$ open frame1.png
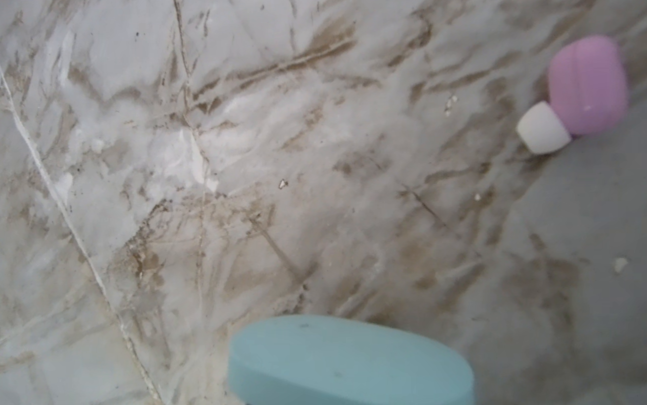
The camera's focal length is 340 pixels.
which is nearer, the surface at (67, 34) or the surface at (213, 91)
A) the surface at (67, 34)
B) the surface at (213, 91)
B
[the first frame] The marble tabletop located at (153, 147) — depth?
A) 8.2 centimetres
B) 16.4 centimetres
B
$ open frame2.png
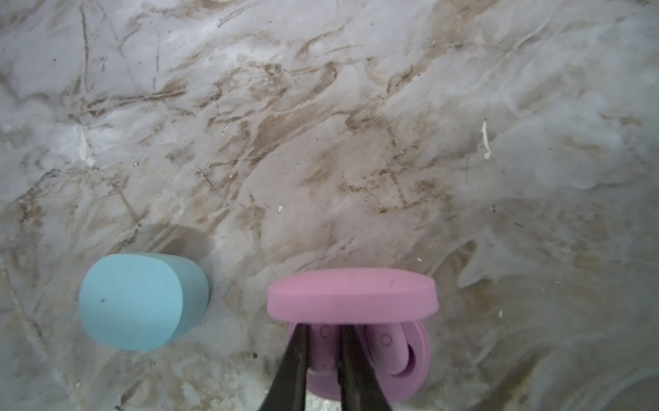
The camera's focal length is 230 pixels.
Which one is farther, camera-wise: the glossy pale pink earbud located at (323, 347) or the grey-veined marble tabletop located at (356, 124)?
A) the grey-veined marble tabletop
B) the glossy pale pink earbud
A
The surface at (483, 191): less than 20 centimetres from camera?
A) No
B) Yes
B
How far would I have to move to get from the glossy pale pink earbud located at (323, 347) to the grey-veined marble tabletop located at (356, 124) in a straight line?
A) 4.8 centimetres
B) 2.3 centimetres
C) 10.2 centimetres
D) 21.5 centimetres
C
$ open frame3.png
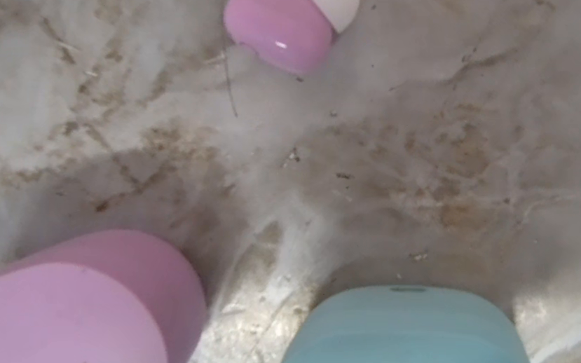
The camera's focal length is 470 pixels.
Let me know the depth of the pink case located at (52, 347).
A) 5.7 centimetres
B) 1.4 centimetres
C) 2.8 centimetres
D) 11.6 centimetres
D
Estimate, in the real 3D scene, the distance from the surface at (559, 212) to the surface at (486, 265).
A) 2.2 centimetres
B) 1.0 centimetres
A
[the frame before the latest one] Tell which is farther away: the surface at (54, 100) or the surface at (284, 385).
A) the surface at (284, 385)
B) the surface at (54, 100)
B
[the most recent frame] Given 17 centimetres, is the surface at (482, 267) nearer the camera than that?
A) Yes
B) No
A
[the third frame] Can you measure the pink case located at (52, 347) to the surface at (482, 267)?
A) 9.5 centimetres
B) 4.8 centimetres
A
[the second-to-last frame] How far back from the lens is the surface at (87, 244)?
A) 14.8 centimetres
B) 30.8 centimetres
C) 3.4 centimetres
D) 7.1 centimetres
A
